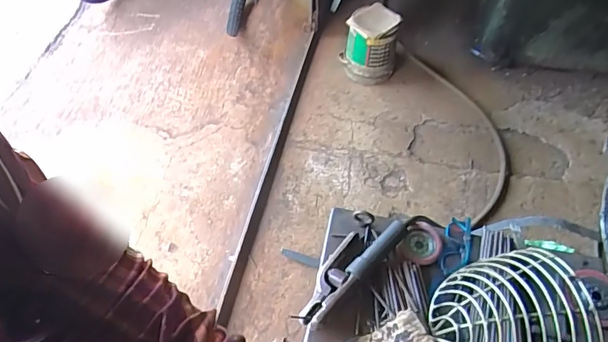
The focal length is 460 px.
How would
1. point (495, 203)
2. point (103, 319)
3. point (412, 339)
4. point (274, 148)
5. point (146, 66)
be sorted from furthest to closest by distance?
point (146, 66) → point (274, 148) → point (495, 203) → point (412, 339) → point (103, 319)

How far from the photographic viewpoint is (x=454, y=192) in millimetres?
1481

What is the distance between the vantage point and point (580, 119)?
1.61m

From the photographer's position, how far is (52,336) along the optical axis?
0.30m

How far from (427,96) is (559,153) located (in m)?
0.49

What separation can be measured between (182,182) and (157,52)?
74.5cm

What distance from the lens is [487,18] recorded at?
174.4 cm

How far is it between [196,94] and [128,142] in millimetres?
320

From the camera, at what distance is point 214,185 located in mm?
1546

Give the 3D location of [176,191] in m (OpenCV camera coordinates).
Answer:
(-0.429, 0.068, 1.559)

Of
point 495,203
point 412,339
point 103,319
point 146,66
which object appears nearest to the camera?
point 103,319

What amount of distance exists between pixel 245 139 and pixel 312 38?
0.55 m

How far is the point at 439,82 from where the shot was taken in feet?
5.80

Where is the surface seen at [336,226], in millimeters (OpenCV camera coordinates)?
(58, 101, 836)

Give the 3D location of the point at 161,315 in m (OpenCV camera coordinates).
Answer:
(-0.095, 0.096, 0.306)

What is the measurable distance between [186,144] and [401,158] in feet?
2.52

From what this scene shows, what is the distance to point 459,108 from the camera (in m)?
1.68

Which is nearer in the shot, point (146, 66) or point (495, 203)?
point (495, 203)

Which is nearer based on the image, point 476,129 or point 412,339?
point 412,339

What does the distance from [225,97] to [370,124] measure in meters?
0.57

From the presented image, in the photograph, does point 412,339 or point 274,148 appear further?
point 274,148

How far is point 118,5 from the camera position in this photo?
2.38 metres

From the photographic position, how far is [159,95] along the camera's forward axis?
6.140 ft
